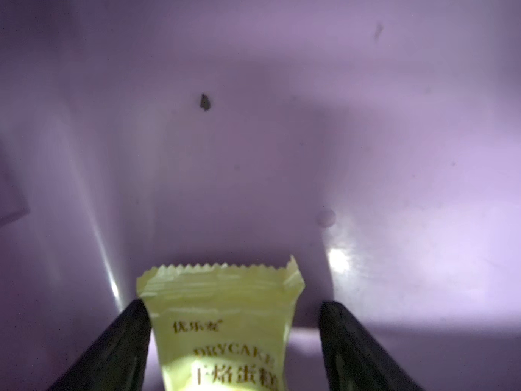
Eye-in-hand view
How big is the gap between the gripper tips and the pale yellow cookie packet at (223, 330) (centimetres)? roughly 1.3 cm
